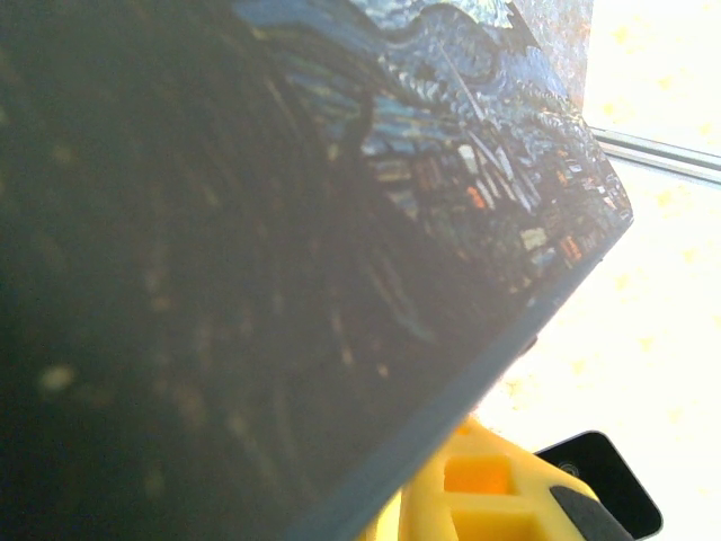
Query: What's the camera depth reading for point 642,81? No need to be exact. Don't use digits.
Result: fifty-eight centimetres
Query: I want to know how far point 690,397 is from the camera. No need to be exact. Don't use digits.
Result: fifty-seven centimetres
Query: Which one's nearer, point 595,25 or point 623,165?
Result: point 595,25
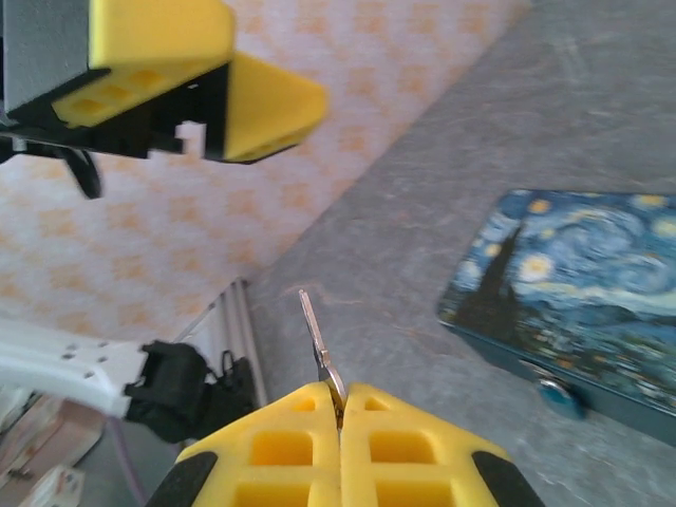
Query: What's the camera depth reading for point 646,446? No need to be exact. Don't use digits.
Result: twenty-five centimetres
Query: I want to know how far point 635,406 is from the camera. No need to be exact. Don't use digits.
Result: twenty-one centimetres
Query: Which one's nearer, point 599,267 or point 561,150?
Result: point 599,267
